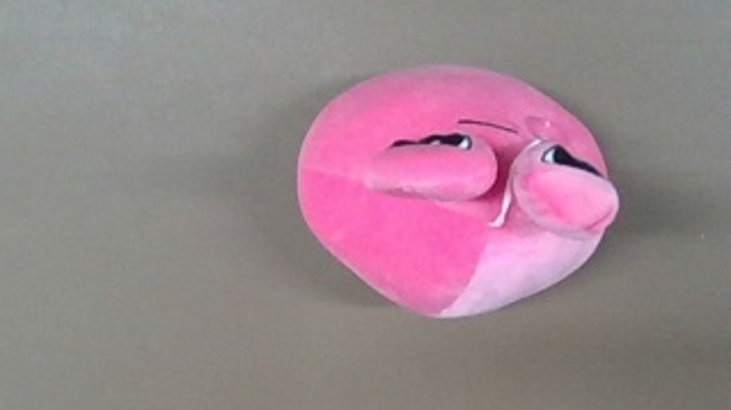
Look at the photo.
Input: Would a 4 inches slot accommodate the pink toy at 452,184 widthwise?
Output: No
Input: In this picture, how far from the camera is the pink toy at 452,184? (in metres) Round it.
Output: Depth: 0.42 metres.
